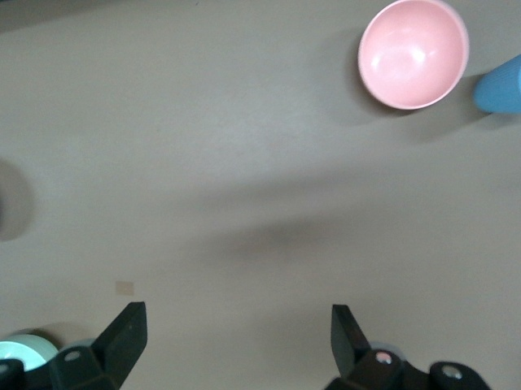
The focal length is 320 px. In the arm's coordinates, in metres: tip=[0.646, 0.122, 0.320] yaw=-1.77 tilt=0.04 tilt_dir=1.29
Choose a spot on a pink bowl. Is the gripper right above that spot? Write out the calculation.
Pink bowl: pixel (413, 52)
Spot straight below the gripper: (262, 211)
Error right in the picture ≈ 0.213 m
Error up in the picture ≈ 0.224 m
Picture right, in the arm's axes = (cos(yaw), sin(yaw)) = (cos(-1.77), sin(-1.77)) = (-0.198, -0.980)
Picture up, in the arm's axes = (-sin(yaw), cos(yaw)) = (0.980, -0.198)
Move = error right × picture right + error up × picture up = 0.213 × (-0.198, -0.980) + 0.224 × (0.980, -0.198) = (0.177, -0.253) m
Target = tip + move = (0.646, 0.122) + (0.177, -0.253) = (0.823, -0.131) m
Distance to move = √(0.177² + (-0.253)²) = 0.309 m
Lined up (within 0.02 m)? 0.309 ≥ 0.02, so no
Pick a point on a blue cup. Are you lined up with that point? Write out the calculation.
Blue cup: pixel (498, 89)
Spot straight below the gripper: (262, 211)
Error right in the picture ≈ 0.302 m
Error up in the picture ≈ 0.162 m
Picture right, in the arm's axes = (cos(yaw), sin(yaw)) = (cos(-1.77), sin(-1.77)) = (-0.198, -0.980)
Picture up, in the arm's axes = (-sin(yaw), cos(yaw)) = (0.980, -0.198)
Move = error right × picture right + error up × picture up = 0.302 × (-0.198, -0.980) + 0.162 × (0.980, -0.198) = (0.099, -0.328) m
Target = tip + move = (0.646, 0.122) + (0.099, -0.328) = (0.745, -0.206) m
Distance to move = √(0.099² + (-0.328)²) = 0.343 m
Lined up (within 0.02 m)? 0.343 ≥ 0.02, so no
